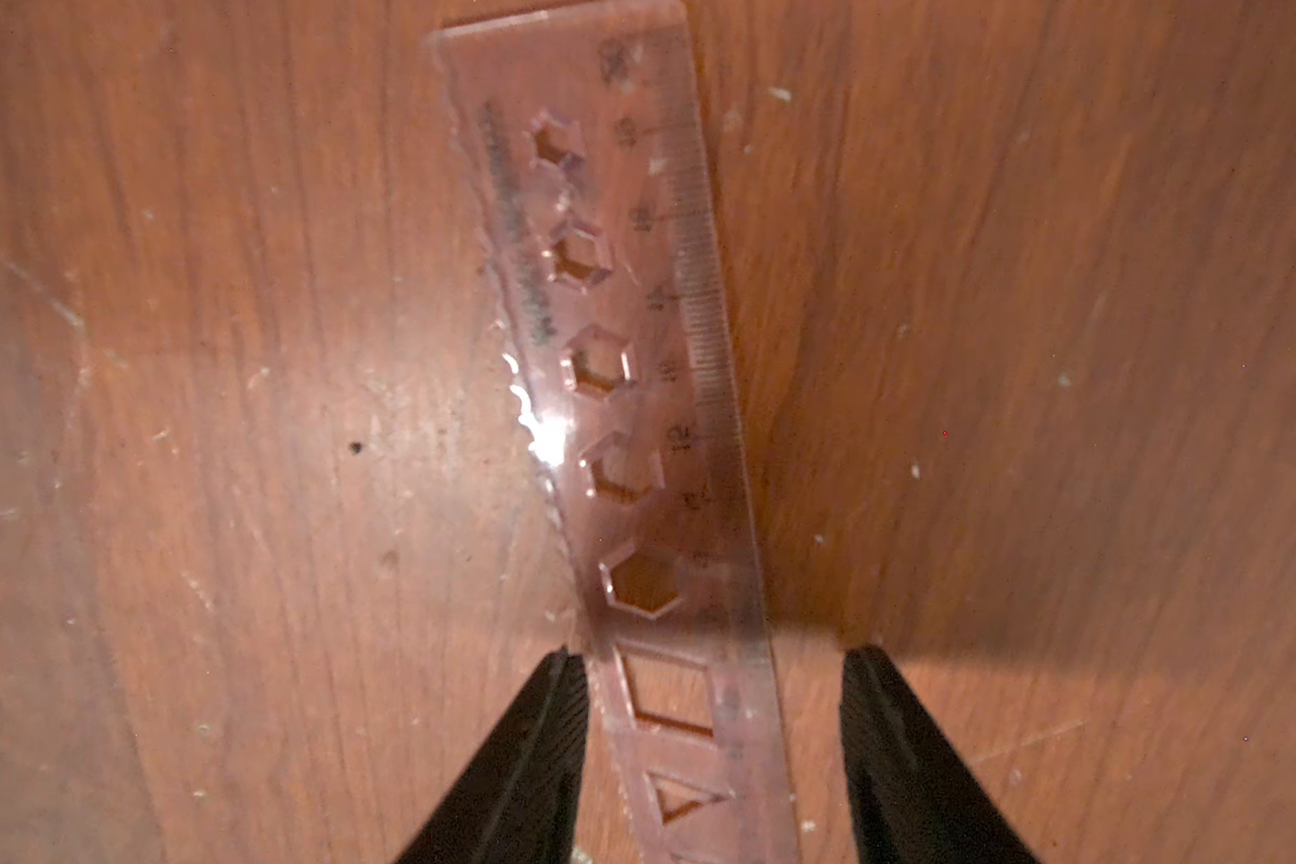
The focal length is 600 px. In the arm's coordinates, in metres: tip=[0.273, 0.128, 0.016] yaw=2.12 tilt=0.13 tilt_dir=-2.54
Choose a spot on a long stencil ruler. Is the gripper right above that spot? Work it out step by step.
Long stencil ruler: pixel (570, 83)
Spot straight below the gripper: (730, 652)
Error right in the image: about -0.021 m
Error up in the image: about 0.083 m
Image right, in the arm's axes = (cos(yaw), sin(yaw)) = (cos(2.12), sin(2.12)) = (-0.522, 0.853)
Image up, in the arm's axes = (-sin(yaw), cos(yaw)) = (-0.853, -0.522)
Move = error right * image right + error up * image up = -0.021 * (-0.522, 0.853) + 0.083 * (-0.853, -0.522) = (-0.060, -0.061) m
Target = tip + move = (0.273, 0.128) + (-0.060, -0.061) = (0.213, 0.067) m
Length of the move = sqrt((-0.060)^2 + (-0.061)^2) = 0.086 m
Lined up (within 0.02 m)? 0.086 >= 0.02, so no
